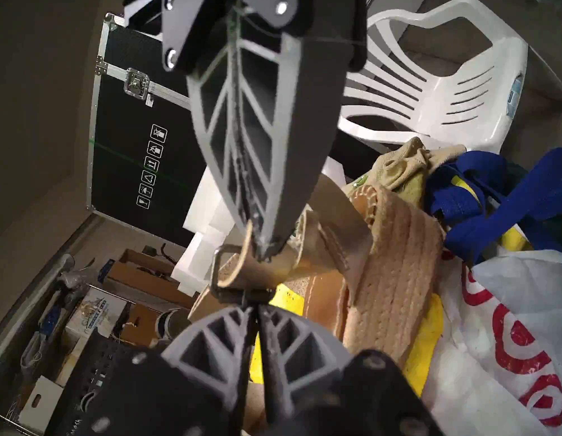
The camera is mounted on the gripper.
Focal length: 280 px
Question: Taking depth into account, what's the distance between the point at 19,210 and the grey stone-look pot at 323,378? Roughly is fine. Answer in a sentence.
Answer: The camera can't see the grey stone-look pot from here.

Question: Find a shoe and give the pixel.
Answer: 394,265

